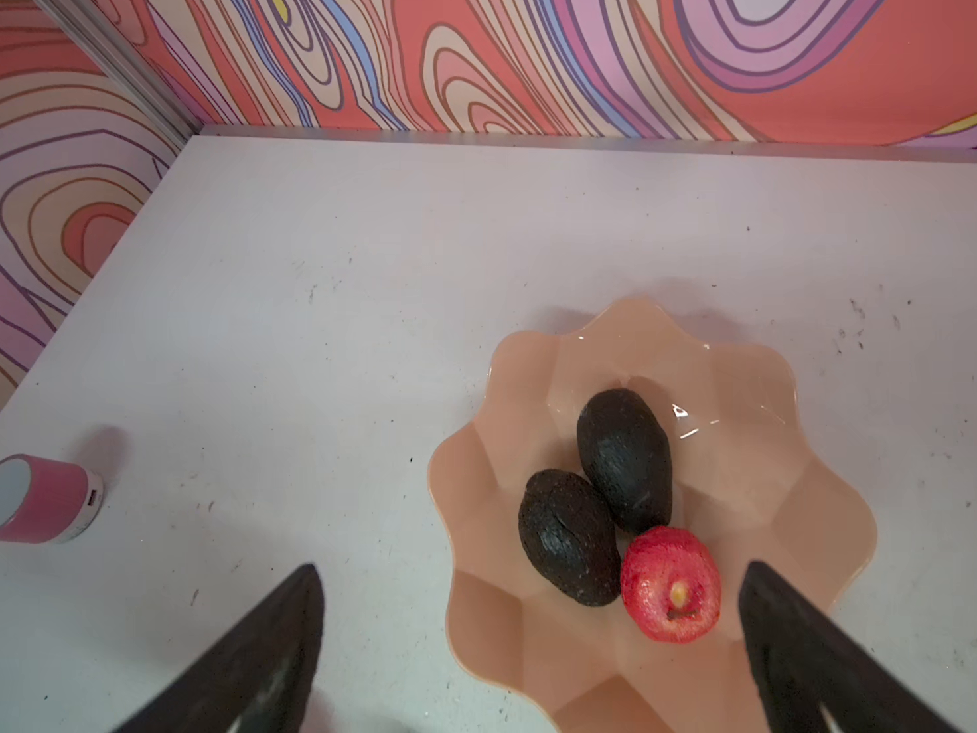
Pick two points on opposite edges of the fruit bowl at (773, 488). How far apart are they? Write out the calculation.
Physical size ≈ 23.8 cm
Edges: (531, 702), (751, 344)
Apparent size = √((751 − 531)² + (702 − 344)²) = 420 px
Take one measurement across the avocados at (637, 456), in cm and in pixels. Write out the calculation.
Physical size ≈ 5.7 cm
Edges: (586, 474), (670, 445)
Apparent size = √((670 − 586)² + (474 − 445)²) = 89 px
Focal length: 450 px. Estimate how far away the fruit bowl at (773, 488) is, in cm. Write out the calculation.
Distance from the camera = focal length × physical size ÷ apparent size = 450 × 23.8 ÷ 420 = 25.5 cm
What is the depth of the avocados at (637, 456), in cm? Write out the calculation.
Distance from the camera = focal length × physical size ÷ apparent size = 450 × 5.7 ÷ 89 = 28.8 cm
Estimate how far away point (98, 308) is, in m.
0.511
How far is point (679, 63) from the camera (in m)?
0.428
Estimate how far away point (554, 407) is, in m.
0.343
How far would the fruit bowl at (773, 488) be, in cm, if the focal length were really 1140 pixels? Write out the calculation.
Distance from the camera = focal length × physical size ÷ apparent size = 1140 × 23.8 ÷ 420 = 64.6 cm
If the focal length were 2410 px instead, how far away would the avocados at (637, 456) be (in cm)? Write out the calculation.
Distance from the camera = focal length × physical size ÷ apparent size = 2410 × 5.7 ÷ 89 = 154.3 cm
